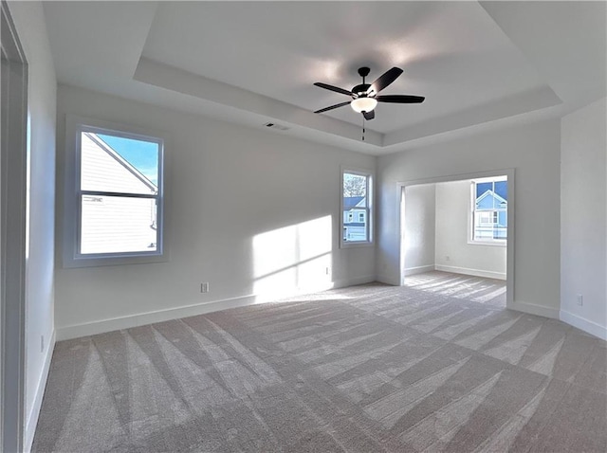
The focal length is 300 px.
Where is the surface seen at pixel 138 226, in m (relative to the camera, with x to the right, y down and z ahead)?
(-2.01, -0.01, 3.62)

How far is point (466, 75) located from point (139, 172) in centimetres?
394

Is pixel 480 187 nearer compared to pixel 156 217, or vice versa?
pixel 156 217

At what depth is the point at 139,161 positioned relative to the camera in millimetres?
3627

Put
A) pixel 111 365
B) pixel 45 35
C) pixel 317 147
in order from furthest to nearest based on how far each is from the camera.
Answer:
pixel 317 147
pixel 111 365
pixel 45 35

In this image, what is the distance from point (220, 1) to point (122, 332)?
3379mm

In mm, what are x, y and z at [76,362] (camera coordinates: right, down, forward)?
(-1998, 1197, 2613)

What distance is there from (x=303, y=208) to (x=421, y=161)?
7.76 ft

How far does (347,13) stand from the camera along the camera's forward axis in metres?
2.33

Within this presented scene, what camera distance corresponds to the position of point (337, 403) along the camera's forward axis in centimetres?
208

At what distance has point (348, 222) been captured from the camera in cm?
599

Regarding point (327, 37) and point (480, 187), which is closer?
point (327, 37)

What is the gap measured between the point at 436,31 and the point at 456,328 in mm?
3117

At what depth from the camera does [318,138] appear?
198 inches

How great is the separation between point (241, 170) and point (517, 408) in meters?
3.94

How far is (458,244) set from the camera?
745cm

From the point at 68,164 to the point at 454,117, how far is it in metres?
5.03

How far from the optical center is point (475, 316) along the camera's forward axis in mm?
4016

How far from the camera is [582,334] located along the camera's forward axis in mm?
3369

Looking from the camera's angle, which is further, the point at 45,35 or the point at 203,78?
the point at 203,78

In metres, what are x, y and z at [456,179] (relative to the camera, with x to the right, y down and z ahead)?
(2.59, -0.79, 5.02)

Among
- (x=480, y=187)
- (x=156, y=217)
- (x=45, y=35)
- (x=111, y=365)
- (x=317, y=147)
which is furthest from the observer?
(x=480, y=187)

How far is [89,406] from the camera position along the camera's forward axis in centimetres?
202
